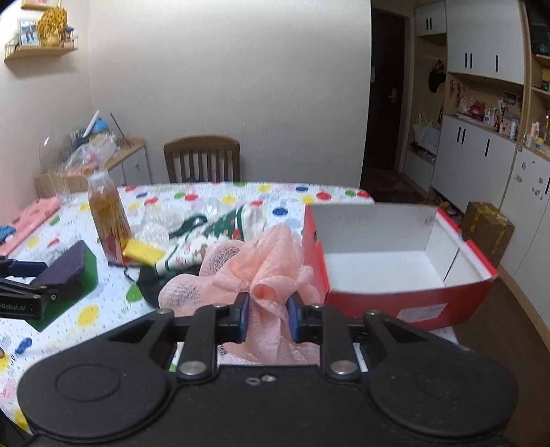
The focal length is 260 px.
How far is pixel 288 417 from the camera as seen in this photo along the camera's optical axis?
0.041 metres

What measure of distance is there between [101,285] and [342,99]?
1370 mm

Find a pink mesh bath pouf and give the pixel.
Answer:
[248,264]

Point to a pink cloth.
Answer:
(34, 216)

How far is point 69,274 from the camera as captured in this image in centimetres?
17.7

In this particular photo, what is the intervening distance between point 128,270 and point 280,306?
0.431 m

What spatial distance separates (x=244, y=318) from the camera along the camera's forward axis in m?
0.099

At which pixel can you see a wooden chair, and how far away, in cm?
(201,158), 136.5 cm

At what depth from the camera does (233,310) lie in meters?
0.101

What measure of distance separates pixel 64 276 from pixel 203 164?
1.308m

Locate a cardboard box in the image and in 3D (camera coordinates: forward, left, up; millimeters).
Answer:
(487, 230), at (1261, -1469, 28)

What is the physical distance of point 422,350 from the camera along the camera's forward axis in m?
0.058

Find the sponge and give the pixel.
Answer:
(69, 268)

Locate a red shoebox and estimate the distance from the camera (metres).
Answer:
(412, 299), 0.265 metres

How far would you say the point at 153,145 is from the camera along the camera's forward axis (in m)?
1.318

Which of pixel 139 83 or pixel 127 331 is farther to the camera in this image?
pixel 139 83

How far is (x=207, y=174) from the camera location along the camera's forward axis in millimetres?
1415

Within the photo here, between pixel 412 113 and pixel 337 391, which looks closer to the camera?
pixel 337 391

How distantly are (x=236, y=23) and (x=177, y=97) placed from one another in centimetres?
51.9

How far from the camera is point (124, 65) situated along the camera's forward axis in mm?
1029

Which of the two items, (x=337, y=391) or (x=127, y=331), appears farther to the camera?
(x=127, y=331)

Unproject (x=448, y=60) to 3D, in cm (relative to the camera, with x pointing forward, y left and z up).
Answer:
(155.6, -170.5, 167.1)

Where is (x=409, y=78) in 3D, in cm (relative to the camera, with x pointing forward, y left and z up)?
(227.7, -164.6, 184.4)
